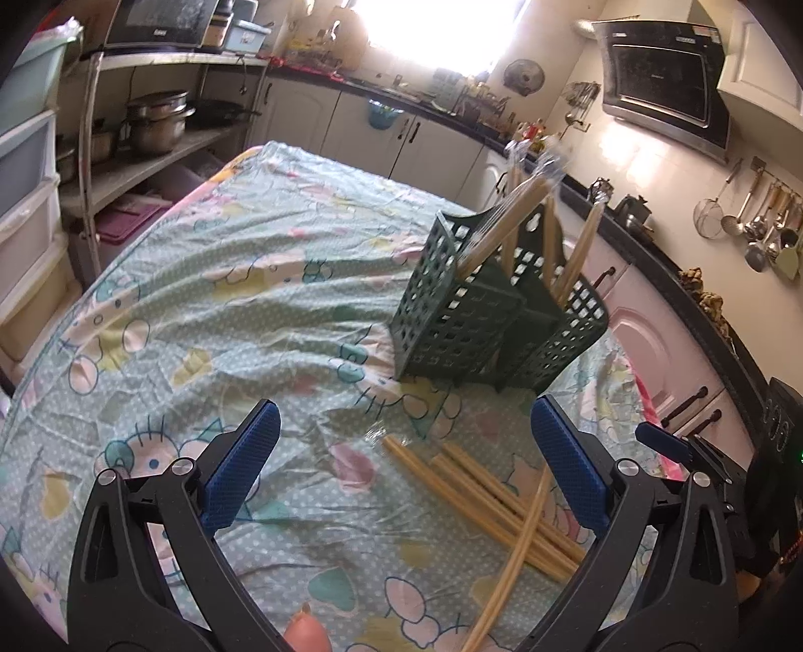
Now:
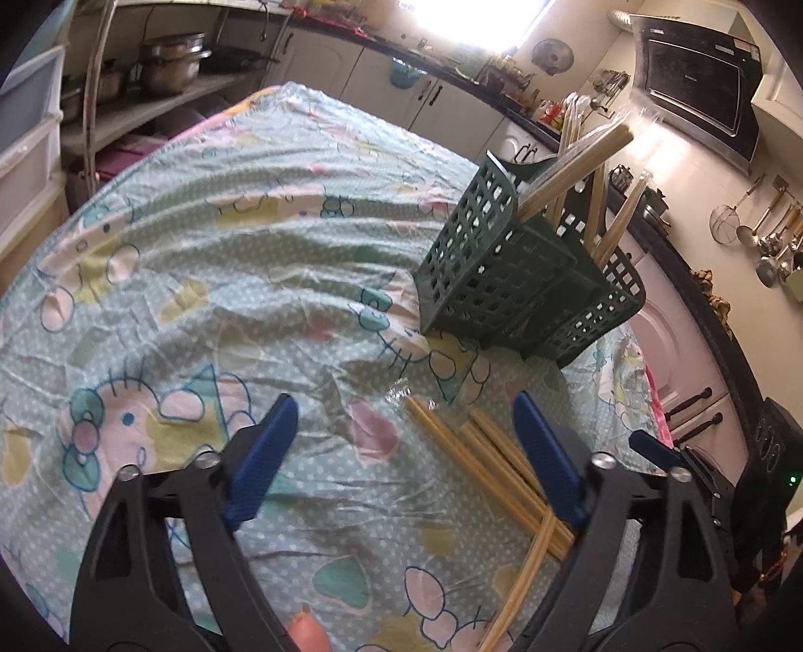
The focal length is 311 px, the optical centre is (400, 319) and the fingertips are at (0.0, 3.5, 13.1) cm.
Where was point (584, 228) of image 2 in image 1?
[543, 263]
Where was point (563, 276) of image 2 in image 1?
[515, 316]
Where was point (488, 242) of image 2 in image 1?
[438, 299]
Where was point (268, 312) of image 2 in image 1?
[261, 373]
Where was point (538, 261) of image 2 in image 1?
[489, 307]
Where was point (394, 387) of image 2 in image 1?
[372, 428]
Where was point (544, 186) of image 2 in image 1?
[479, 244]
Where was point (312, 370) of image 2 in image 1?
[301, 419]
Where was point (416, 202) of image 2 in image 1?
[390, 255]
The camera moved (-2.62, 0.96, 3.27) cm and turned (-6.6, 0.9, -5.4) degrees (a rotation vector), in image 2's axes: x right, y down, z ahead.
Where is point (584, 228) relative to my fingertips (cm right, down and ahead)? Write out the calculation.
In image 1: (543, 263)
Lens distortion: too large to triangulate
Depth by eye ≈ 22.2 cm
Right of the camera ≈ 15.7 cm
Down from the camera ≈ -7.8 cm
Offset = (right, down, depth) − fingertips = (15.7, -7.8, 22.2) − (0.0, 3.5, 13.1) = (15.7, -11.3, 9.1) cm
Between the fingers? no
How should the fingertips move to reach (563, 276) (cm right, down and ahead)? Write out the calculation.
In image 1: (515, 316)
Lens distortion: too large to triangulate
Depth by eye ≈ 18.4 cm
Right of the camera ≈ 10.8 cm
Down from the camera ≈ -2.9 cm
Offset = (right, down, depth) − fingertips = (10.8, -2.9, 18.4) − (0.0, 3.5, 13.1) = (10.8, -6.4, 5.3) cm
Between the fingers? no
